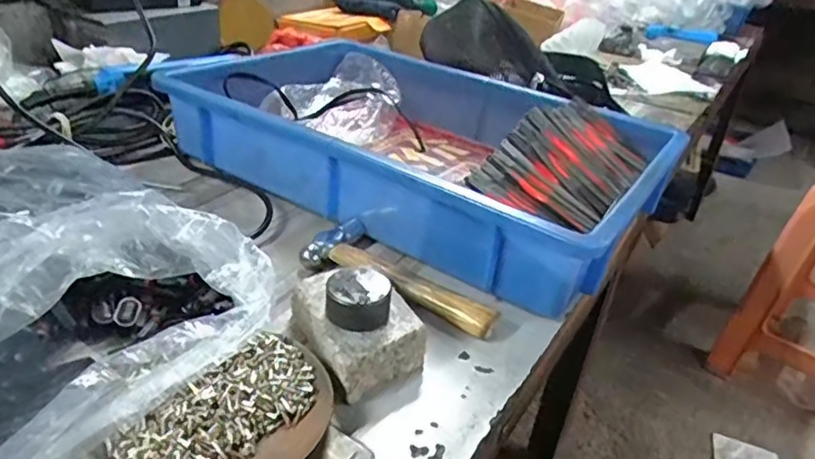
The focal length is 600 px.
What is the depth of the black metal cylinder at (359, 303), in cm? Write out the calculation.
Opposite edges: (325, 296), (391, 296)
Physical size ~ 3.9 cm
Size in the image = 391 - 325 = 66 px
Depth = focal length * physical size / size in the image = 600 * 3.9 / 66 = 35.5 cm
